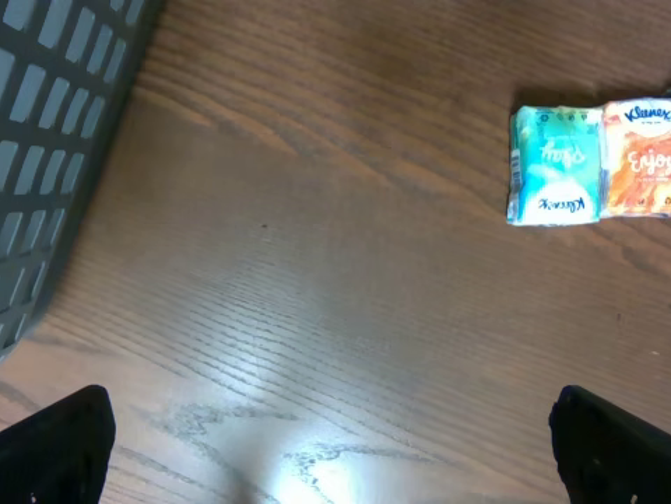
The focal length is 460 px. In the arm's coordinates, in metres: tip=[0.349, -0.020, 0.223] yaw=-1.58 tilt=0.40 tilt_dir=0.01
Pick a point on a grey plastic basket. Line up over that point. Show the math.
Grey plastic basket: pixel (6, 74)
Where the gripper would land: (329, 281)
Error right in the image: about -0.133 m
Error up in the image: about 0.101 m
Image right, in the arm's axes = (cos(yaw), sin(yaw)) = (cos(-1.58), sin(-1.58)) = (-0.009, -1.000)
Image up, in the arm's axes = (-sin(yaw), cos(yaw)) = (1.000, -0.009)
Move = error right * image right + error up * image up = -0.133 * (-0.009, -1.000) + 0.101 * (1.000, -0.009) = (0.102, 0.132) m
New position = tip + move = (0.349, -0.020) + (0.102, 0.132) = (0.451, 0.112) m
Length of the move = sqrt(0.102^2 + 0.132^2) = 0.167 m
Lined up already (within 0.02 m)? 0.167 >= 0.02, so no
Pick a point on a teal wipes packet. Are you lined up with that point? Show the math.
Teal wipes packet: pixel (555, 133)
Where the gripper would land: (329, 281)
Error right in the image: about 0.140 m
Error up in the image: about 0.098 m
Image right, in the arm's axes = (cos(yaw), sin(yaw)) = (cos(-1.58), sin(-1.58)) = (-0.009, -1.000)
Image up, in the arm's axes = (-sin(yaw), cos(yaw)) = (1.000, -0.009)
Move = error right * image right + error up * image up = 0.140 * (-0.009, -1.000) + 0.098 * (1.000, -0.009) = (0.097, -0.141) m
New position = tip + move = (0.349, -0.020) + (0.097, -0.141) = (0.446, -0.161) m
Length of the move = sqrt(0.097^2 + (-0.141)^2) = 0.171 m
Lined up (within 0.02 m)? 0.171 >= 0.02, so no
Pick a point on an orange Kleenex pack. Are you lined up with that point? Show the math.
Orange Kleenex pack: pixel (646, 123)
Where the gripper would land: (329, 281)
Error right in the image: about 0.197 m
Error up in the image: about 0.105 m
Image right, in the arm's axes = (cos(yaw), sin(yaw)) = (cos(-1.58), sin(-1.58)) = (-0.009, -1.000)
Image up, in the arm's axes = (-sin(yaw), cos(yaw)) = (1.000, -0.009)
Move = error right * image right + error up * image up = 0.197 * (-0.009, -1.000) + 0.105 * (1.000, -0.009) = (0.103, -0.198) m
New position = tip + move = (0.349, -0.020) + (0.103, -0.198) = (0.452, -0.218) m
Length of the move = sqrt(0.103^2 + (-0.198)^2) = 0.223 m
Lined up (within 0.02 m)? 0.223 >= 0.02, so no
